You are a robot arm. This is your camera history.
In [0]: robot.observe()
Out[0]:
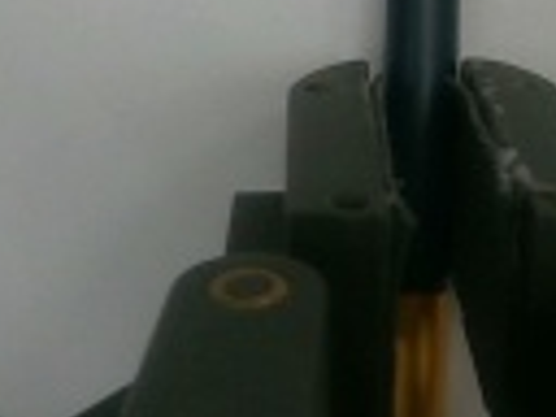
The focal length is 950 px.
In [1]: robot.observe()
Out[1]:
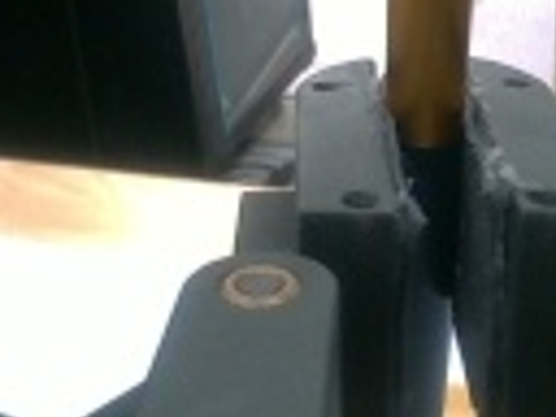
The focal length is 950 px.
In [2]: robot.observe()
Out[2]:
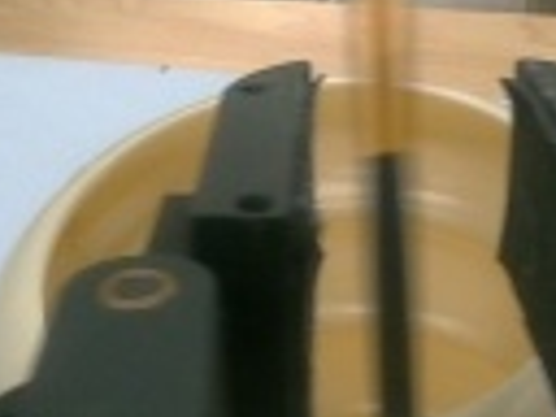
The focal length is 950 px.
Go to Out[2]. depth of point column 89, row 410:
0.063 metres
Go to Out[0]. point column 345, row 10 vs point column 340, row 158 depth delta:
0.025 metres
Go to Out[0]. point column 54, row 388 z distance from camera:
0.115 metres
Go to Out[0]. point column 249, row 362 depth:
0.065 metres
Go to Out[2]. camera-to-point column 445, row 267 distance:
0.187 metres
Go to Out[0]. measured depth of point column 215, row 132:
0.110 metres
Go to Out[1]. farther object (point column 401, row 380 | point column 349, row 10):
point column 349, row 10
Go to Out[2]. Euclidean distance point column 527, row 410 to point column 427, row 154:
0.065 metres
